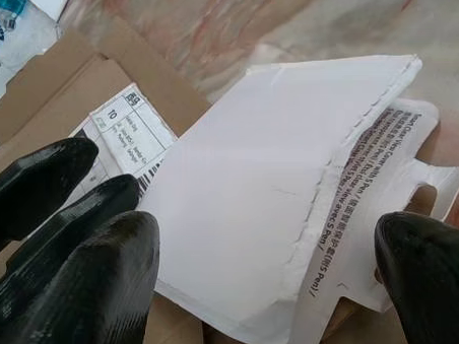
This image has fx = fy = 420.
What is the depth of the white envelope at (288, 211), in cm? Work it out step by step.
True size ≈ 9.8 cm
Opposite edges: (215, 327), (387, 56)
Apparent size = √((387 − 215)² + (327 − 56)²) = 321 px
Depth = focal length × true size / apparent size = 420 × 9.8 / 321 = 12.8 cm
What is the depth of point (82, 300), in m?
0.06
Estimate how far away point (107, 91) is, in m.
0.27
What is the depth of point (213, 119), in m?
0.18
